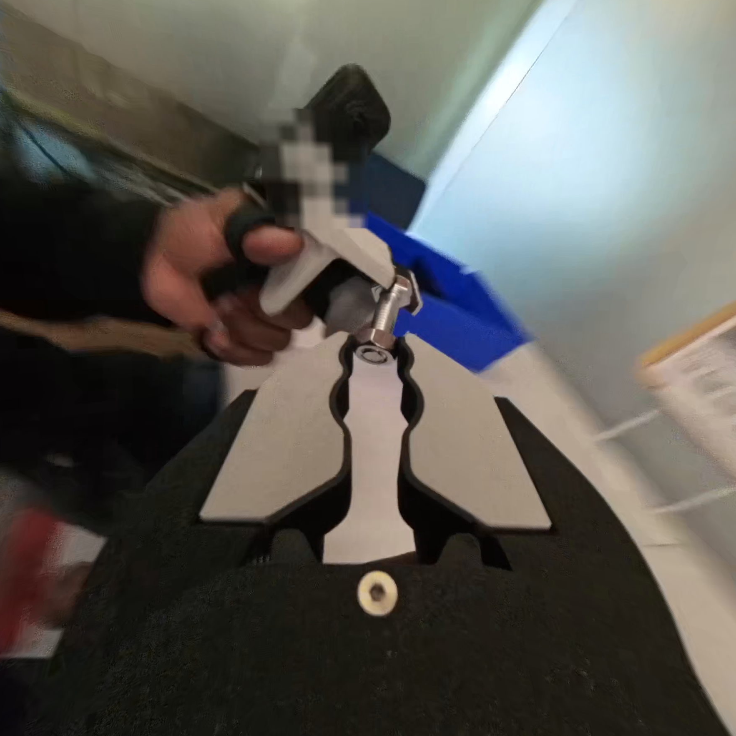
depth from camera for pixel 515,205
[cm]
102.3 cm.
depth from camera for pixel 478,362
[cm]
55.9 cm.
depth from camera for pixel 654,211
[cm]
71.1 cm.
